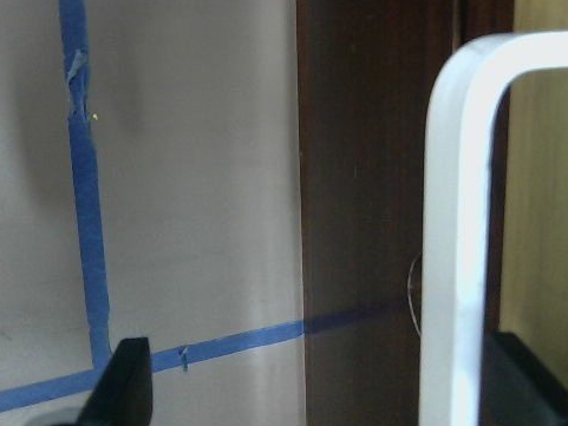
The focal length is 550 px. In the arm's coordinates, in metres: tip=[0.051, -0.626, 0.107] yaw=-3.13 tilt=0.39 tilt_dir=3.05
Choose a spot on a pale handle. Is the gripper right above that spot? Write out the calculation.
Pale handle: at (455, 220)
Spot straight below the gripper: (209, 237)
Gap right in the picture ≈ 0.012 m
Gap up in the picture ≈ 0.049 m
Picture right, in the arm's axes = (cos(yaw), sin(yaw)) = (cos(-3.13), sin(-3.13)) = (-1.000, -0.012)
Picture up, in the arm's axes = (-sin(yaw), cos(yaw)) = (0.012, -1.000)
Move = gap right × picture right + gap up × picture up = 0.012 × (-1.000, -0.012) + 0.049 × (0.012, -1.000) = (-0.011, -0.049) m
Target = tip + move = (0.051, -0.626) + (-0.011, -0.049) = (0.040, -0.675) m
Length of the move = √((-0.011)² + (-0.049)²) = 0.050 m
Lined up (within 0.02 m)? 0.050 ≥ 0.02, so no
